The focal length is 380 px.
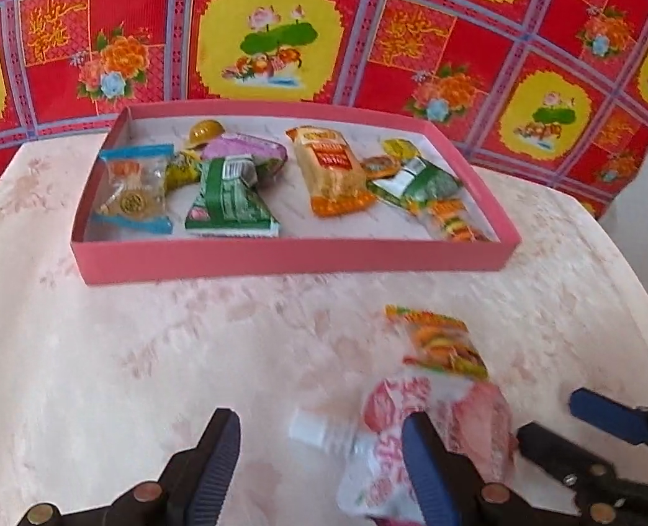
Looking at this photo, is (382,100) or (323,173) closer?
(323,173)

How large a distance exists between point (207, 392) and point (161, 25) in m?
0.270

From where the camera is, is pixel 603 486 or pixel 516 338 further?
pixel 516 338

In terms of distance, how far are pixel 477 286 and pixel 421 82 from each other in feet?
0.634

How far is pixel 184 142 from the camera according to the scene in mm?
283

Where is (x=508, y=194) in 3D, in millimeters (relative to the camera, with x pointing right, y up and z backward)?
(186, 75, -351)

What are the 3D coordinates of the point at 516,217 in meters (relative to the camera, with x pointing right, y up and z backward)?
(0.180, 0.048, -0.324)

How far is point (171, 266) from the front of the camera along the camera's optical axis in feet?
0.609

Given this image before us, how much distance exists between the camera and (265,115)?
0.311 m

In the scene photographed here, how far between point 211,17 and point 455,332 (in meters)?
0.280

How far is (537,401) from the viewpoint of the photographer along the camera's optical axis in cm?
19.1

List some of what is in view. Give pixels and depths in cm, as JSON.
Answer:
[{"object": "table", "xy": [86, 394], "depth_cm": 14.1}, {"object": "orange packet", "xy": [443, 341], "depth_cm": 17.6}, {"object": "pink tray", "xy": [285, 260], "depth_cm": 20.3}, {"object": "white-pink pouch", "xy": [384, 425], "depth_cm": 14.0}]

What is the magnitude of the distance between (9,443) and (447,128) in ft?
1.366

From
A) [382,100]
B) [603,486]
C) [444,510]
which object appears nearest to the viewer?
[444,510]

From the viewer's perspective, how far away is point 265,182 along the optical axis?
266 millimetres

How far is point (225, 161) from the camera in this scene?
21.2 cm

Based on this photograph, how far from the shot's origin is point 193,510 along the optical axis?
0.216 ft

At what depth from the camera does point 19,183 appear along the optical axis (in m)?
0.221
